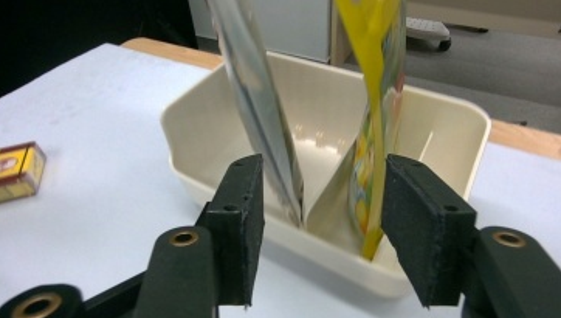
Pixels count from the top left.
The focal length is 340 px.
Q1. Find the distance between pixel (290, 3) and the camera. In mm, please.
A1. approx. 1427 millimeters

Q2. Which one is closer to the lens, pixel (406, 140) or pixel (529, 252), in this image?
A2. pixel (529, 252)

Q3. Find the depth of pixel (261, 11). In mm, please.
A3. approx. 1510 millimeters

